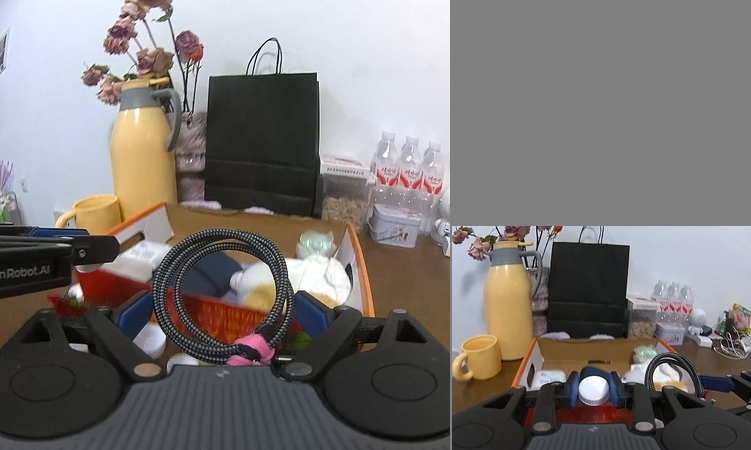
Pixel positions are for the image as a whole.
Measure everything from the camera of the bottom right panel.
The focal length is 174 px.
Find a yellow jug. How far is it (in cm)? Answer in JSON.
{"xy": [507, 306], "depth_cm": 38.5}
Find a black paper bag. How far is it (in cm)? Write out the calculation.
Location: (589, 288)
Edges: (548, 289), (626, 291)
Size in the image = sqrt((626 - 548)**2 + (291 - 289)**2) = 78 px
True size ~ 25.3 cm
Distance = focal length * true size / size in the image = 174 * 25.3 / 78 = 56.4 cm
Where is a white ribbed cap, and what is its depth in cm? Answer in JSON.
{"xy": [593, 391], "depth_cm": 12.4}
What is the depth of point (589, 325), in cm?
58.0
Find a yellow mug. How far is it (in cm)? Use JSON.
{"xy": [479, 357], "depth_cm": 31.6}
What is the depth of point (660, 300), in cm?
62.9
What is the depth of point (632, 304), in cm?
52.2
